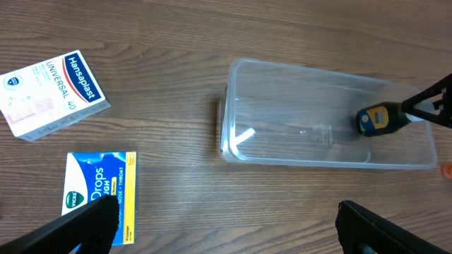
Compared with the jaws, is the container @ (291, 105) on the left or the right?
Hmm, right.
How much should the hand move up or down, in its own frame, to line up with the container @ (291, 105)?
The gripper should go 7.3 cm down.
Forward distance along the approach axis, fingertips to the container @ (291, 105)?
Estimated 31.6 cm.
